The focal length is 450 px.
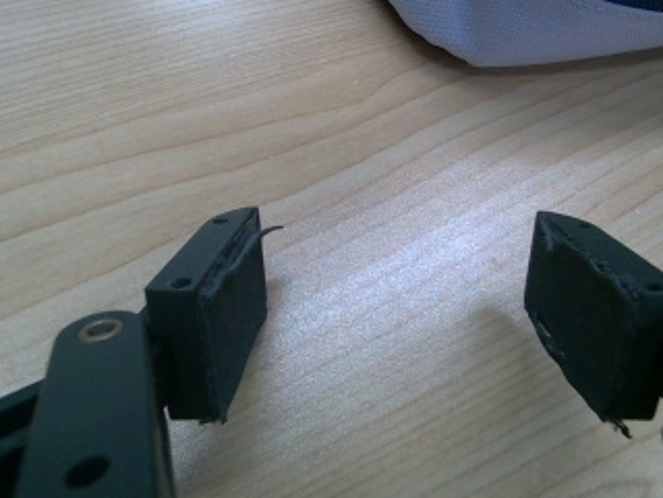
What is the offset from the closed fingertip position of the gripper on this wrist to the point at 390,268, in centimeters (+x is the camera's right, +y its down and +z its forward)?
(0.1, 1.0, 0.6)

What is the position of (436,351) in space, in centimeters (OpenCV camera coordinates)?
(2.5, 2.4, 10.4)

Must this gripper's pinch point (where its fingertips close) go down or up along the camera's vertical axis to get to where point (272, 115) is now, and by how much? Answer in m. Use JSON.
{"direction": "up", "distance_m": 0.035}

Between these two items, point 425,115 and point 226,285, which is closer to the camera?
point 226,285

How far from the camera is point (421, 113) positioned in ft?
0.453

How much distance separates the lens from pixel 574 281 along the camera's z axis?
0.254ft

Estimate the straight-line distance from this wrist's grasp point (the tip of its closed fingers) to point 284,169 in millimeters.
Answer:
37

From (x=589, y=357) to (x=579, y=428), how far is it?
3.3cm

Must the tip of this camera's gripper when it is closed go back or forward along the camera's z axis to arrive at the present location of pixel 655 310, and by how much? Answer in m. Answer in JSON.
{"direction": "back", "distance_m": 0.045}

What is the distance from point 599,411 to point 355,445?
4.8cm

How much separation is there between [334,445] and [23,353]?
0.069 metres

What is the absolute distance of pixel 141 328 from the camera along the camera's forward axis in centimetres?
6.5

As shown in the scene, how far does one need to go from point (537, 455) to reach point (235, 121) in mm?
116

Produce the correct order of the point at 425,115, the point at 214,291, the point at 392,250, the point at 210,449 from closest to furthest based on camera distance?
the point at 214,291, the point at 210,449, the point at 392,250, the point at 425,115

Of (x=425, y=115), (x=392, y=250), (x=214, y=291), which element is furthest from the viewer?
(x=425, y=115)

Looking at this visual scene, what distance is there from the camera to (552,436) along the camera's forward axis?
0.314ft

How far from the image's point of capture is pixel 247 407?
9.8cm

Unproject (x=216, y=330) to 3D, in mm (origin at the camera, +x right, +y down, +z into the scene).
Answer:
(-17, 12, 70)

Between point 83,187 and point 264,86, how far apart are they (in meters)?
0.058

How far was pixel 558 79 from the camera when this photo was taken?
148 mm

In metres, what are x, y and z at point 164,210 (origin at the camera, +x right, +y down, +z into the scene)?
(-0.042, -0.010, 0.119)

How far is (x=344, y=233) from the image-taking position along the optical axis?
11.8 cm

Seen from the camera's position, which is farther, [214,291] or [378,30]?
[378,30]

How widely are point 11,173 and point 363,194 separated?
0.091 metres

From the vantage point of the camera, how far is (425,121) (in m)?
0.137

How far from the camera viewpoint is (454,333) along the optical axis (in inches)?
4.19
